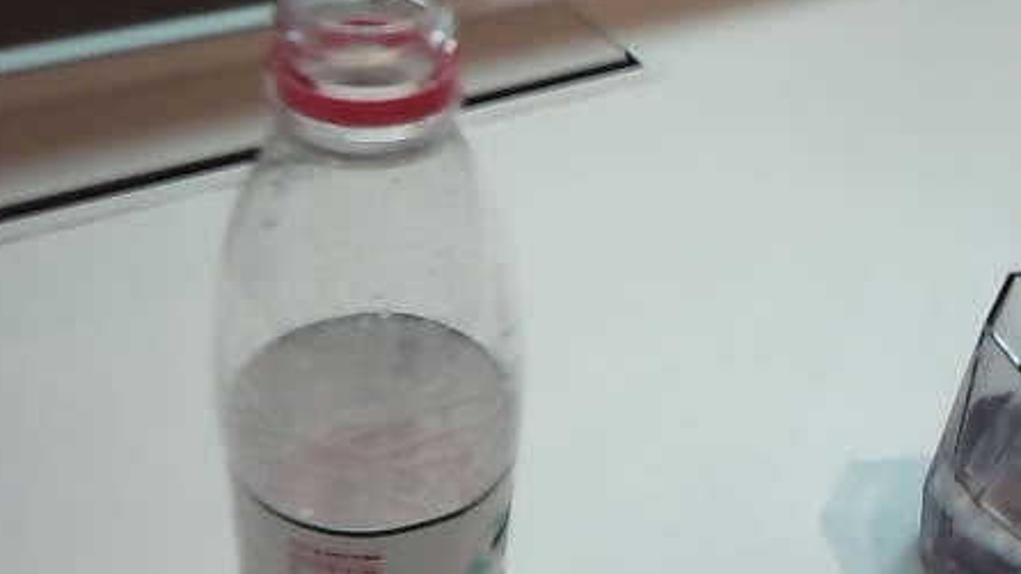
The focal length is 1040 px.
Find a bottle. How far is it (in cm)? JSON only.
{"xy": [367, 332], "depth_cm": 18.4}
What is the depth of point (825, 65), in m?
0.653
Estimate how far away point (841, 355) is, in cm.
43.7
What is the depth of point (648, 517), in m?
0.363
